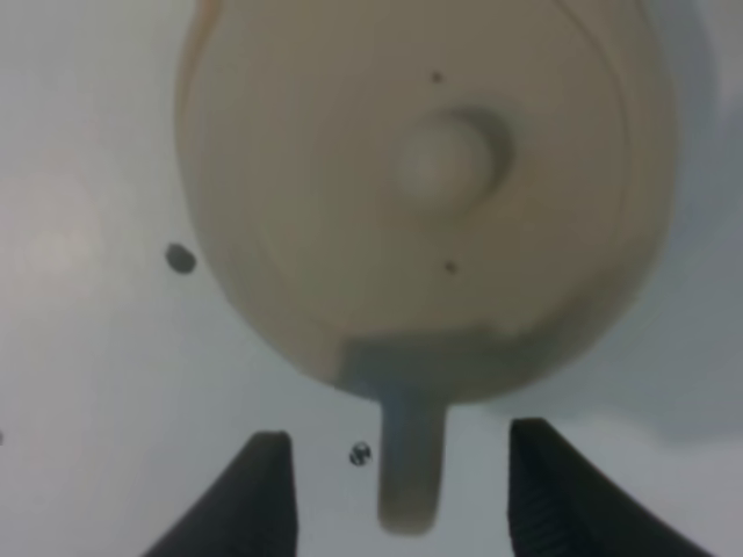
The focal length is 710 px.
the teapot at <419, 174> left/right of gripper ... right
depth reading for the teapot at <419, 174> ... 17.2 centimetres
